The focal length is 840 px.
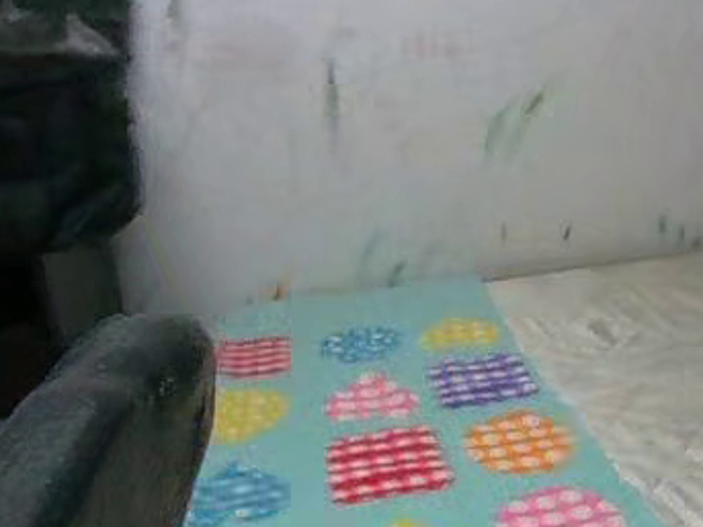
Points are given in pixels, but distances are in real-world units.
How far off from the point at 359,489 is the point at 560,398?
0.942ft

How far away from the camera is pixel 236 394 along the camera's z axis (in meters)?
1.071

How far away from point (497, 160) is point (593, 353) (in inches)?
16.61

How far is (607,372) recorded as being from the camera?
1038 mm

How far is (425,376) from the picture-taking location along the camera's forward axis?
107.6cm

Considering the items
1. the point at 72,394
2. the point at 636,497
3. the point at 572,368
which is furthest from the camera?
the point at 572,368

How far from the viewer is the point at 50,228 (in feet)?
3.167

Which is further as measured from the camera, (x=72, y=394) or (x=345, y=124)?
(x=345, y=124)

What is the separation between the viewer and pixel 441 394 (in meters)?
1.022

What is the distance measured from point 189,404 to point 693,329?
3.784ft

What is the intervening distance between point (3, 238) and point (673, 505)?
75.3 centimetres

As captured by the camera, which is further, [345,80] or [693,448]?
[345,80]

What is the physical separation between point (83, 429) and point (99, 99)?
1003mm

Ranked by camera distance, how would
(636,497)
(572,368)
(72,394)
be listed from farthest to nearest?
(572,368) → (636,497) → (72,394)

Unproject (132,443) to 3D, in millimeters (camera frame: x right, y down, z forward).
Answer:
(-19, 16, 74)

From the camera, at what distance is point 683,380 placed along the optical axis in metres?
0.988

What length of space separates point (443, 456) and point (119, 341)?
2.750 feet

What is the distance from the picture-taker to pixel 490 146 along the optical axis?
1.383 meters

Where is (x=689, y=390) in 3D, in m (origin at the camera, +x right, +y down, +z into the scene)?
(0.406, 0.152, 0.963)

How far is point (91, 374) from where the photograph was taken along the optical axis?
8.0 centimetres

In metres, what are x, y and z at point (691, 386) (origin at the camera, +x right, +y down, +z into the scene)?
(0.413, 0.148, 0.974)

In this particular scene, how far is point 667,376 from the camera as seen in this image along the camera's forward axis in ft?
3.299
